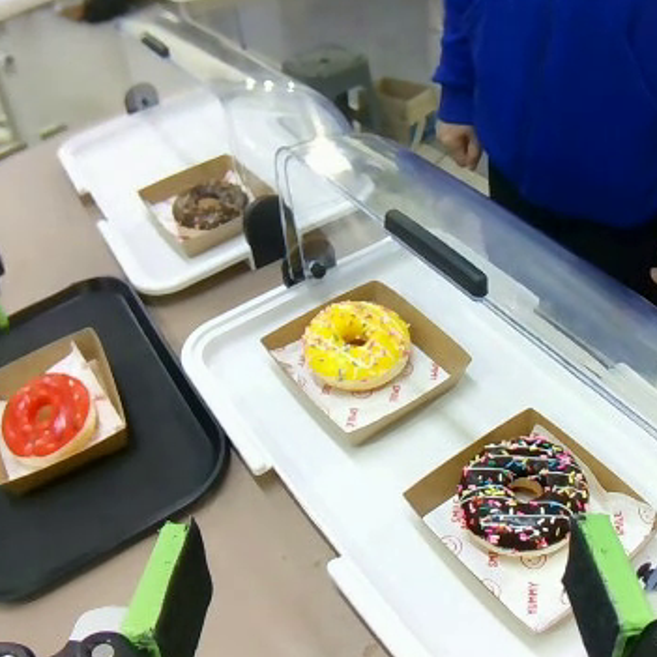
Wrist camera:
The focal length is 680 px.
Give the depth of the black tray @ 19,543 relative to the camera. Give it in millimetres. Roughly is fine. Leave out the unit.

468

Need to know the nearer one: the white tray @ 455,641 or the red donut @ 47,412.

white tray

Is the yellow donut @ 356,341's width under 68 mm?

No.

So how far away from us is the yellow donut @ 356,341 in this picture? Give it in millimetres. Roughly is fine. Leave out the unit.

596

